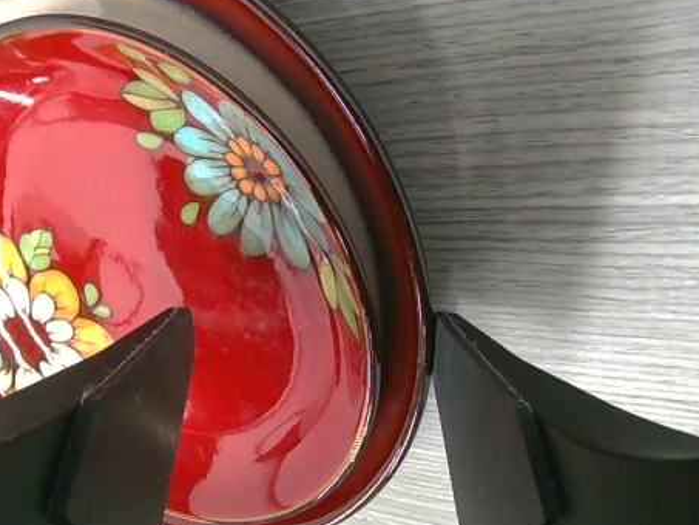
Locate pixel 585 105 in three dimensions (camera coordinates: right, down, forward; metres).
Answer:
(0.050, -0.034, 0.130)

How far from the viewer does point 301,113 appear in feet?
0.420

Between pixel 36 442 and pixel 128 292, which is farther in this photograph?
pixel 128 292

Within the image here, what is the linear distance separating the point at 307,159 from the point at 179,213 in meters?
0.050

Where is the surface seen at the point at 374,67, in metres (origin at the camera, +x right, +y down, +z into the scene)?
(0.006, -0.046, 0.143)

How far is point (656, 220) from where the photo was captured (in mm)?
135

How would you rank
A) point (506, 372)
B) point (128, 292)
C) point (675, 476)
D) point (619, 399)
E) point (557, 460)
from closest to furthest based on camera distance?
point (675, 476) → point (557, 460) → point (506, 372) → point (619, 399) → point (128, 292)

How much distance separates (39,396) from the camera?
8.7cm

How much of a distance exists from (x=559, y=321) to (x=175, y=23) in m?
0.116

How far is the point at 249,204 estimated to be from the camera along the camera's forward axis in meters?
0.150

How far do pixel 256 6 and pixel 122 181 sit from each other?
6.8 cm

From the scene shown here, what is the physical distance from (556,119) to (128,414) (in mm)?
105

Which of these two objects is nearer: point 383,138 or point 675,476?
point 675,476

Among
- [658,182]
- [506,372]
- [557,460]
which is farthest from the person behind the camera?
[658,182]

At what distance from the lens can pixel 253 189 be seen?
146mm

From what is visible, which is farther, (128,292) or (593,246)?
(128,292)

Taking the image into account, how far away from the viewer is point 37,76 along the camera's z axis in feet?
0.508

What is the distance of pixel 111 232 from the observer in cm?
17.5

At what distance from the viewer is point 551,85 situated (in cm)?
13.1

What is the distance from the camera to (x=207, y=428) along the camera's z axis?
0.633 ft

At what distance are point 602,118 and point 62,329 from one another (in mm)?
175

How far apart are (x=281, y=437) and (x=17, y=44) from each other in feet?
0.424

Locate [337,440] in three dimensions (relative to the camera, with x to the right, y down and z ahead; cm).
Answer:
(-0.3, 4.8, 16.3)
